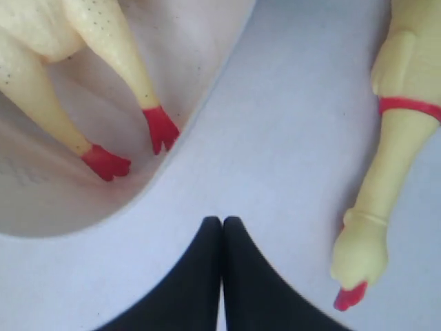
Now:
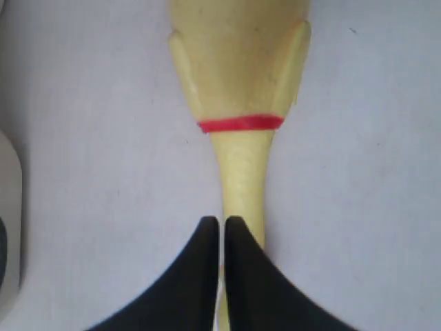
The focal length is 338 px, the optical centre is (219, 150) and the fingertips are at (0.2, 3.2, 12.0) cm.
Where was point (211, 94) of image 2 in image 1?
[419, 81]
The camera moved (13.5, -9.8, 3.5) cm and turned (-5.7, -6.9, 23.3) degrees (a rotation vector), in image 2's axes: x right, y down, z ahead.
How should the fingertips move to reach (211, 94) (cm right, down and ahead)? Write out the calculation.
Match in image 1: (419, 81)
Lens distortion: small
With the camera's turn undone = (419, 81) rotated by (5.7, 6.9, -23.3) degrees = (429, -53)
Parallax in x = 429 − 211 = 218 px
Pixels from centre = 429 − 219 = 210 px
Depth = (focal length × move right − pixels from centre × move ahead) / parallax = (338 × 13.5 − 210 × 3.5) / 218 = (4563 − 735) / 218 = 3828 / 218 = 17.6 cm
Right of the camera = (x − centre x) × depth / focal length = (211 − 219) × 17.6 / 338 = -0.4 cm
Down from the camera = (y − centre y) × depth / focal length = (94 − 150) × 17.6 / 338 = -2.9 cm
From the fingertips = (right, down, depth) − fingertips = (-0.4, -2.9, 17.6) − (0.2, 3.2, 12.0) = (-0.6, -6.1, 5.6) cm
Would closing now pinch that exact spot? no
